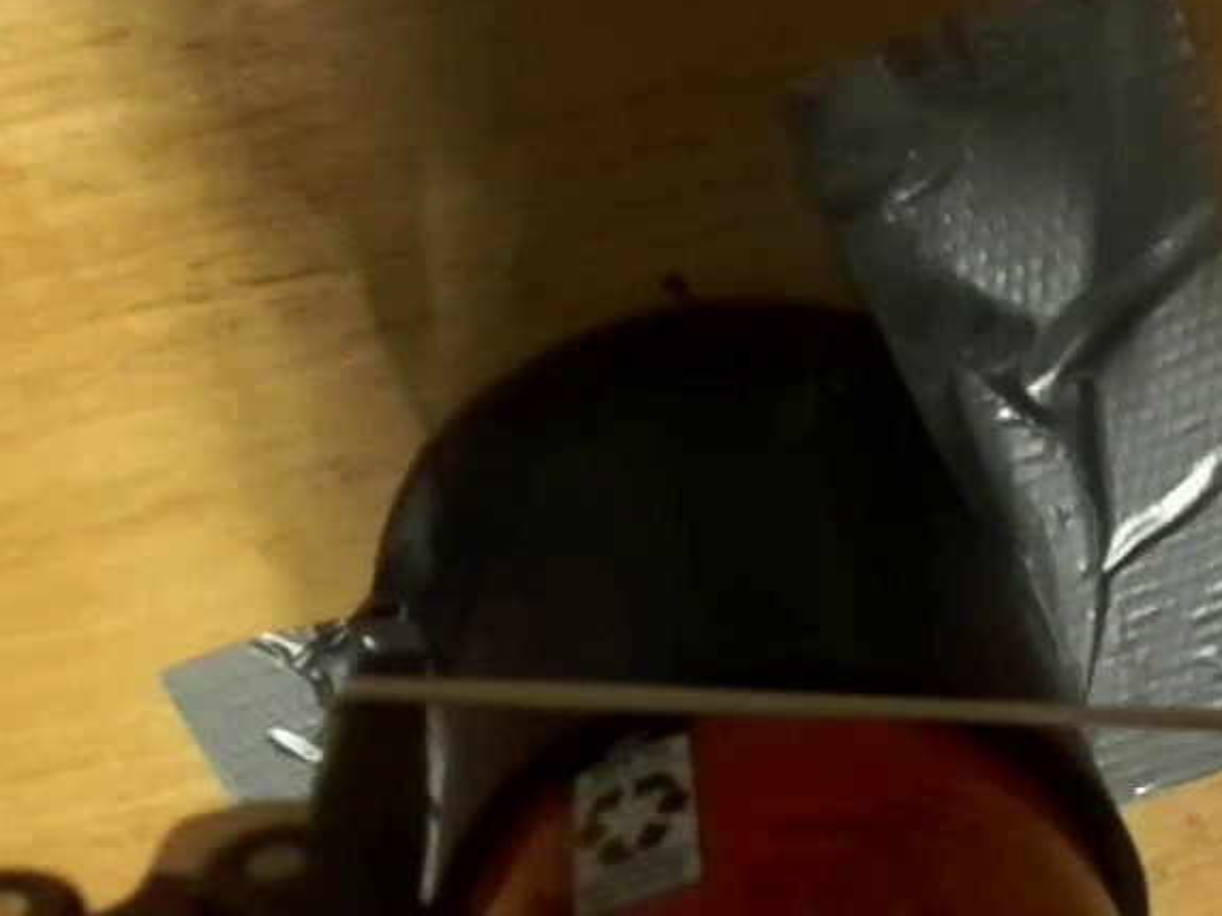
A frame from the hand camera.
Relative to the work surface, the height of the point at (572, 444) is 18 millimetres.
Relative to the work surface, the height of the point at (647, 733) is 72 millimetres.
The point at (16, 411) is 0 millimetres above the work surface.
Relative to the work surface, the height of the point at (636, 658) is 60 millimetres.
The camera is 198 millimetres above the work surface.
